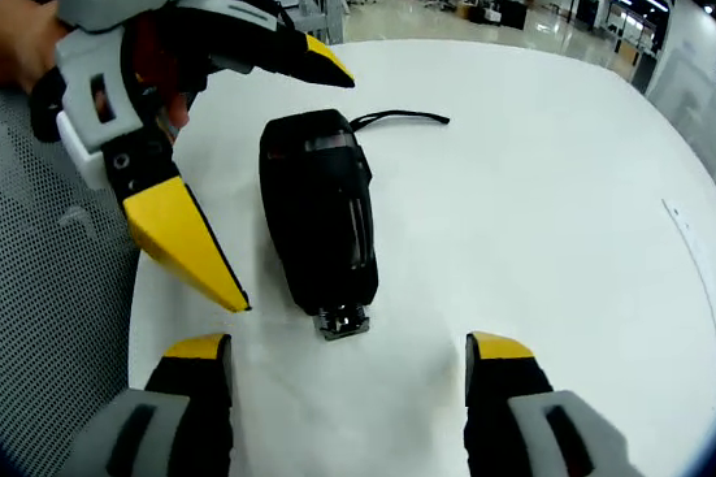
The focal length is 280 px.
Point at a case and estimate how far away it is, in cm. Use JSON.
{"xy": [321, 213], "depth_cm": 10.8}
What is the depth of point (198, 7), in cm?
10.0
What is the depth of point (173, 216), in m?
0.062
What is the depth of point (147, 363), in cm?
12.3
